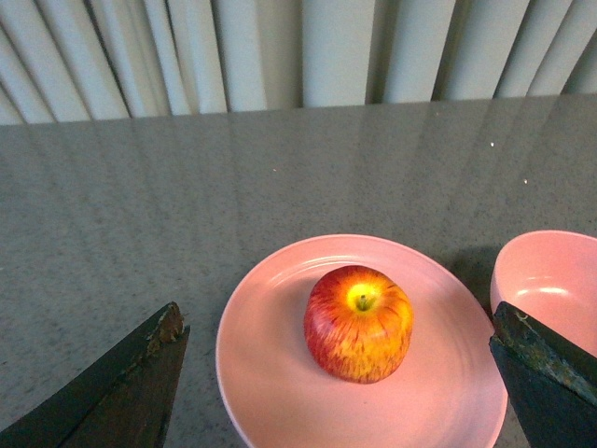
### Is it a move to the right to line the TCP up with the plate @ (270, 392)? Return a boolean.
false

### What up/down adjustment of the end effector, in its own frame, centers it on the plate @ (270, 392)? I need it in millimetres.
down 150 millimetres

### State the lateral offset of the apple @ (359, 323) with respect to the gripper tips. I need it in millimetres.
right 28 millimetres

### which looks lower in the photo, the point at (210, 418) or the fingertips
the point at (210, 418)

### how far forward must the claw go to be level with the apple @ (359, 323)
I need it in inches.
3.4 inches

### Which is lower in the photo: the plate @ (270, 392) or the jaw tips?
the plate @ (270, 392)

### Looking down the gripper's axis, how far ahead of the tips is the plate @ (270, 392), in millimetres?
84 millimetres

